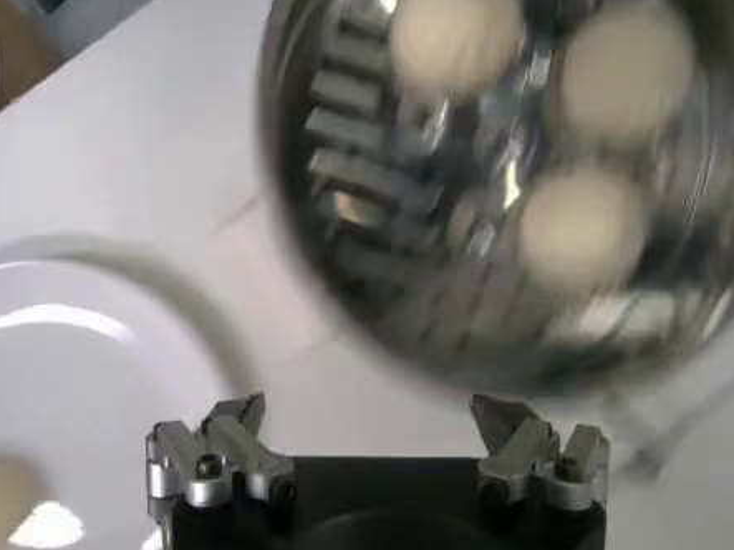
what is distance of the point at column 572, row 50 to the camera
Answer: 35.6 cm
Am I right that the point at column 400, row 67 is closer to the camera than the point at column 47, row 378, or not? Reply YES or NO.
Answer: YES
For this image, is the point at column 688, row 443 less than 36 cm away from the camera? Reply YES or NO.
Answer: NO
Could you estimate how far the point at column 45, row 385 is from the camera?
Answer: 46.1 cm
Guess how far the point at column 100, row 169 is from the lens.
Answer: 45.5 cm
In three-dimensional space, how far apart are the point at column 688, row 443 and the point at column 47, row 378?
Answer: 57.7 cm
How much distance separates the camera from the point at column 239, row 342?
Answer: 48.4 cm
